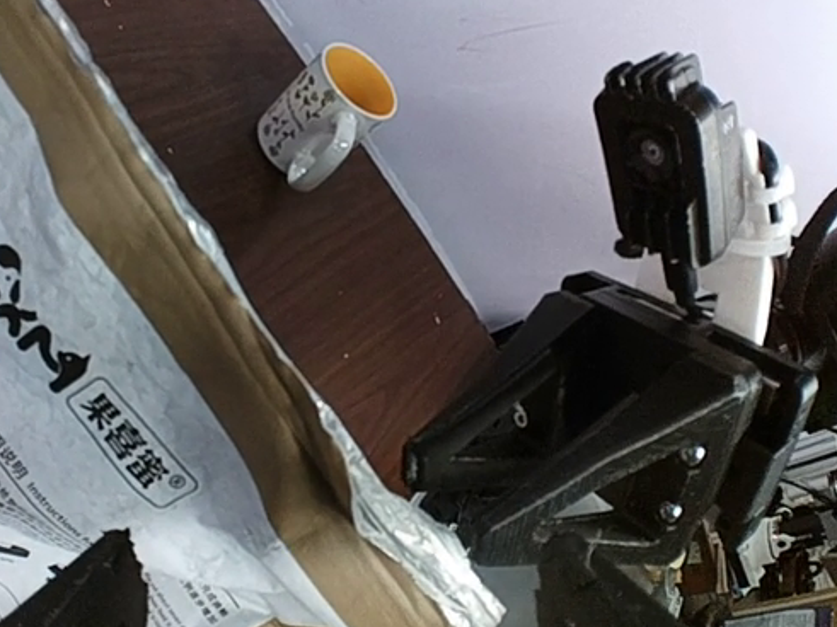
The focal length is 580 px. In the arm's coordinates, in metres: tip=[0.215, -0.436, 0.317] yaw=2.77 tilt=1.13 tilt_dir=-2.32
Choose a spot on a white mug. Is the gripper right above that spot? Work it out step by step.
White mug: at (346, 109)
Spot straight below the gripper: (177, 572)
Error right in the picture ≈ 0.137 m
Error up in the picture ≈ 0.372 m
Picture right, in the arm's axes = (cos(yaw), sin(yaw)) = (cos(2.77), sin(2.77)) = (-0.932, 0.363)
Picture up, in the arm's axes = (-sin(yaw), cos(yaw)) = (-0.363, -0.932)
Move = error right × picture right + error up × picture up = 0.137 × (-0.932, 0.363) + 0.372 × (-0.363, -0.932) = (-0.263, -0.297) m
New position = tip + move = (0.215, -0.436) + (-0.263, -0.297) = (-0.048, -0.733) m
Distance to move = √((-0.263)² + (-0.297)²) = 0.397 m
Lined up (within 0.02 m)? 0.397 ≥ 0.02, so no
